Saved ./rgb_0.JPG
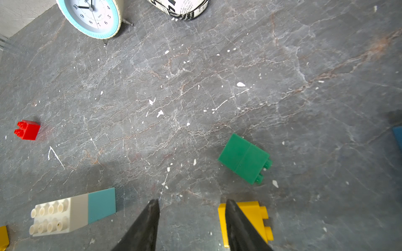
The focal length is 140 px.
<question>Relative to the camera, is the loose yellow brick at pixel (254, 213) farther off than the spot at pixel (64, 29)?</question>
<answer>No</answer>
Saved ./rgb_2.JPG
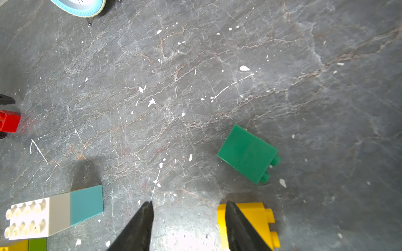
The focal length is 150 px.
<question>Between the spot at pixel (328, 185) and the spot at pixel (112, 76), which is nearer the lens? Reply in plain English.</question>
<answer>From the camera's viewpoint, the closer of the spot at pixel (112, 76) and the spot at pixel (328, 185) is the spot at pixel (328, 185).</answer>
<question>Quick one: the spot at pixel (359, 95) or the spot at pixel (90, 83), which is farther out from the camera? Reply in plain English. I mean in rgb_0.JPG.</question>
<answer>Between the spot at pixel (90, 83) and the spot at pixel (359, 95), the greater distance from the camera belongs to the spot at pixel (90, 83).</answer>
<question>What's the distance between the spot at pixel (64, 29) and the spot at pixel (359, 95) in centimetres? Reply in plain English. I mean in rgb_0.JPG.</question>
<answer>The vector from the spot at pixel (64, 29) to the spot at pixel (359, 95) has a length of 53.6 cm.</answer>
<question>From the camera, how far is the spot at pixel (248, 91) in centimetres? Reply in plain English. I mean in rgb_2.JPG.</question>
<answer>The distance between the lens and the spot at pixel (248, 91) is 14.7 cm.</answer>
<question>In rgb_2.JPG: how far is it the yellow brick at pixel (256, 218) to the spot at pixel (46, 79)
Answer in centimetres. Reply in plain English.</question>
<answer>The Euclidean distance from the yellow brick at pixel (256, 218) to the spot at pixel (46, 79) measures 38.2 cm.</answer>
